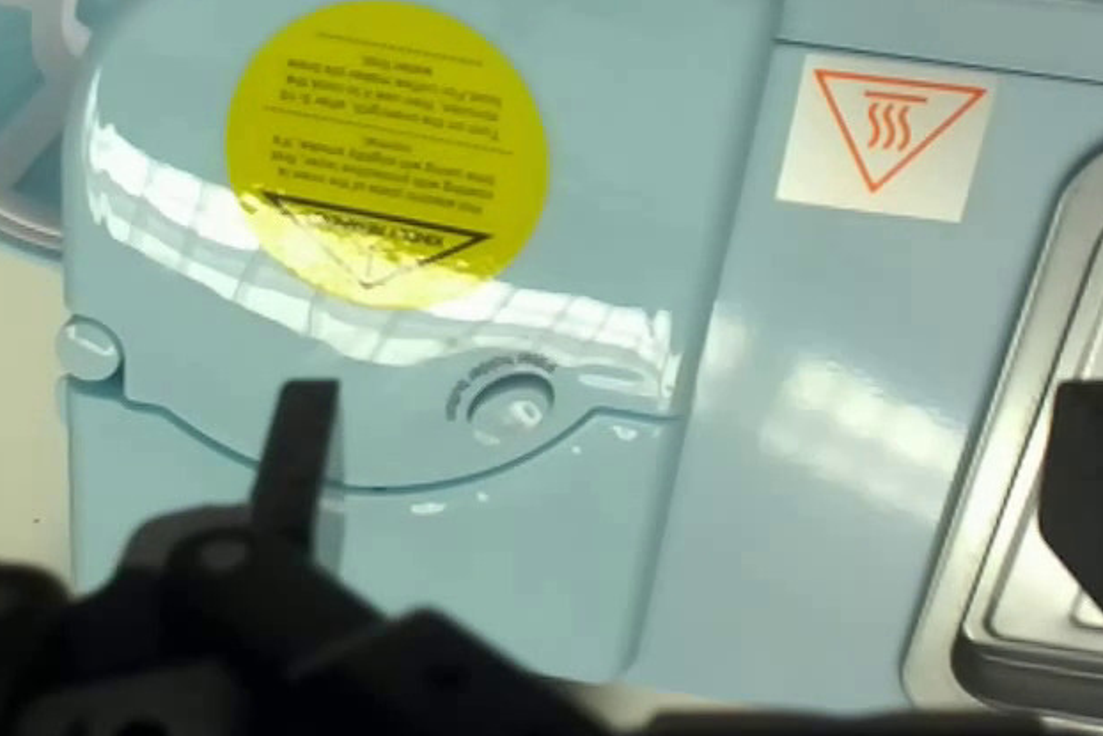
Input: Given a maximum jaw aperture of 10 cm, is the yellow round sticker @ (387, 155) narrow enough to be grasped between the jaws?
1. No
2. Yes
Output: 2
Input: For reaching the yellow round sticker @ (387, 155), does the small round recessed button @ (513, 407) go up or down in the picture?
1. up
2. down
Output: 1
